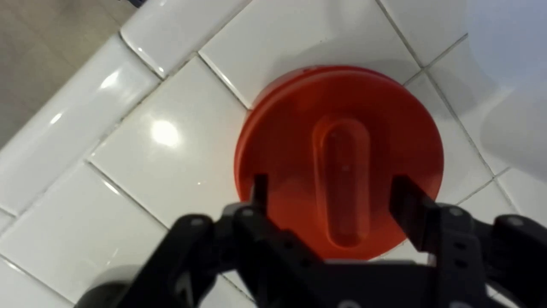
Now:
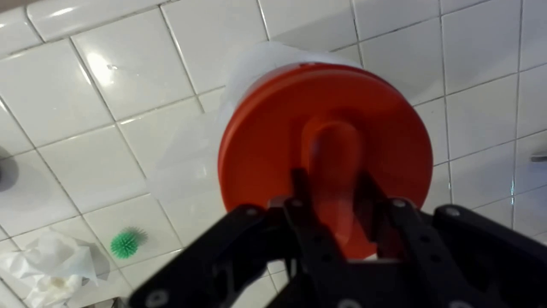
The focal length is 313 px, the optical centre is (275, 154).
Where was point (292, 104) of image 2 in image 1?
moved
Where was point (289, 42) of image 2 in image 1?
out of view
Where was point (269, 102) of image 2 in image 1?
moved
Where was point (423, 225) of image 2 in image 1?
on the gripper
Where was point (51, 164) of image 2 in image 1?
hidden
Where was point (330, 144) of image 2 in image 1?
moved
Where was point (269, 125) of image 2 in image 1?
moved
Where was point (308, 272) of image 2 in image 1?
on the gripper
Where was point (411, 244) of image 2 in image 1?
on the gripper
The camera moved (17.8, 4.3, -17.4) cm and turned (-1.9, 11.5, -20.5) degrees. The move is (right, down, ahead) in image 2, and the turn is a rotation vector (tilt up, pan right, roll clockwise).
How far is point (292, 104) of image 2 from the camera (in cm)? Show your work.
In image 1: it moved, so can't triangulate
Depth by eye ≈ 15.5 cm
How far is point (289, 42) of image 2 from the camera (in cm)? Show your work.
In image 1: out of view, so can't triangulate
Depth by eye ≈ 39.8 cm
